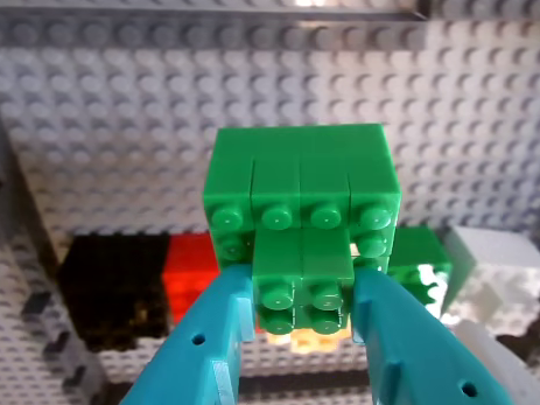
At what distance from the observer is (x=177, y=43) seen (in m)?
0.093

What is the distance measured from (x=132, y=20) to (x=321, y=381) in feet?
0.561

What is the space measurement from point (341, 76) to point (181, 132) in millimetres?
48

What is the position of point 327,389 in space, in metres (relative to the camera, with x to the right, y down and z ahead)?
(0.026, 0.085, 0.193)

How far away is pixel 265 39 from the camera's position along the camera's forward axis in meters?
0.092

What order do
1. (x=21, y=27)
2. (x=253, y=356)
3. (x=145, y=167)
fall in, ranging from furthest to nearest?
(x=253, y=356), (x=145, y=167), (x=21, y=27)

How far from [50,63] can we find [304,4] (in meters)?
0.066

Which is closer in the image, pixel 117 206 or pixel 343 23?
pixel 343 23

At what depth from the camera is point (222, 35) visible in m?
0.091

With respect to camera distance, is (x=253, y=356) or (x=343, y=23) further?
(x=253, y=356)

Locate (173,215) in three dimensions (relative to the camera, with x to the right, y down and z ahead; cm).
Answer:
(-3.1, 0.4, 13.1)

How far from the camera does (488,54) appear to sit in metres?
0.108

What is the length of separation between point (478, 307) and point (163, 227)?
109 millimetres

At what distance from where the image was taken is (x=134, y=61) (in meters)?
0.104

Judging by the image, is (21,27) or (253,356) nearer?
(21,27)

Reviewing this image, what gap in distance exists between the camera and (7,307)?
15.9 cm

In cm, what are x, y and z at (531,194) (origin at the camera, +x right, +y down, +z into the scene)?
(9.1, -0.3, 13.9)

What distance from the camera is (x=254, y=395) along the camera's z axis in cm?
19.1

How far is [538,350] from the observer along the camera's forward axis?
6.66 inches

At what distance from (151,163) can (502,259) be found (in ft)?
0.384

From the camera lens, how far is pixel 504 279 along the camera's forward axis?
0.442 feet

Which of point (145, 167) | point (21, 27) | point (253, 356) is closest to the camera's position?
point (21, 27)
